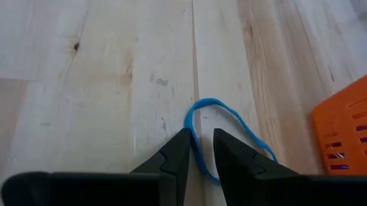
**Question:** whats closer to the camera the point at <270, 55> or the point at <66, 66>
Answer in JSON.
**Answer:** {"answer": "point at <66, 66>"}

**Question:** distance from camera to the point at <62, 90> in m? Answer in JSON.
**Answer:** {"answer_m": 0.100}

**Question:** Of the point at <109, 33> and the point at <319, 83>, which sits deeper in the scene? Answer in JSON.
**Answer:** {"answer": "point at <319, 83>"}

